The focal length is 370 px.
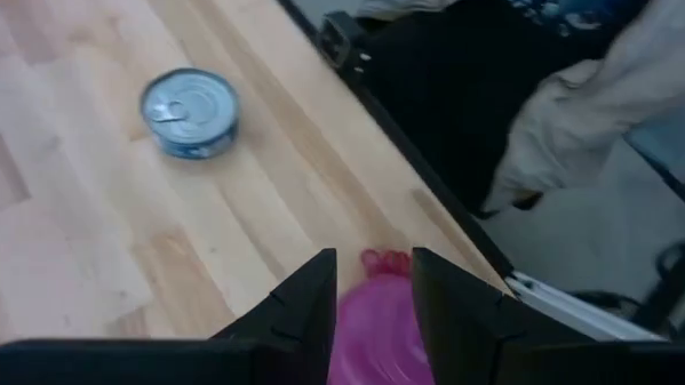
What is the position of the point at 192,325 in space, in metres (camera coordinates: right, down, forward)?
(-0.119, 0.106, 0.292)

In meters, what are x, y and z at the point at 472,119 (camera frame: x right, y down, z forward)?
(0.229, -0.128, 0.650)

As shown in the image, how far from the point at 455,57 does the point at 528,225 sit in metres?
0.873

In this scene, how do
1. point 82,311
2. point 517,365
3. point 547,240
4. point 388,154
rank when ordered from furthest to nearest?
point 547,240 → point 388,154 → point 82,311 → point 517,365

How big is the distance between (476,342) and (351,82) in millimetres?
395

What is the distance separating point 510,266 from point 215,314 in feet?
0.945

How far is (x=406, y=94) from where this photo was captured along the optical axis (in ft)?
1.940

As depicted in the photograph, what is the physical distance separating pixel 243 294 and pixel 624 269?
5.031ft

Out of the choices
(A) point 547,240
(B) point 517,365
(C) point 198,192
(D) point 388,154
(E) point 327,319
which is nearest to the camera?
(B) point 517,365

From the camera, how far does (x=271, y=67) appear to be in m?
0.420

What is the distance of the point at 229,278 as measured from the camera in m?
0.314

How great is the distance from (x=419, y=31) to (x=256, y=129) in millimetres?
423

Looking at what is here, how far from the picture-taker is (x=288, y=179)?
0.365 meters

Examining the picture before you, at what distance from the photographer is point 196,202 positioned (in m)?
0.335

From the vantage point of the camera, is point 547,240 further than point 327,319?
Yes

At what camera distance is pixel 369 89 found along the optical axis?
440 mm

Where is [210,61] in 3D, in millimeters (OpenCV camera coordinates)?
(-144, -144, 405)

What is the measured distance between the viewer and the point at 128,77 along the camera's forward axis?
0.374 meters

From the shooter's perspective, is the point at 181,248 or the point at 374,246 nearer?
the point at 181,248

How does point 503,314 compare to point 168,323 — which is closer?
point 503,314

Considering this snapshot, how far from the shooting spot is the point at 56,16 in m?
0.386

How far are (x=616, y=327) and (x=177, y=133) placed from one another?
40.8 cm

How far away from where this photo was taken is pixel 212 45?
41.5cm
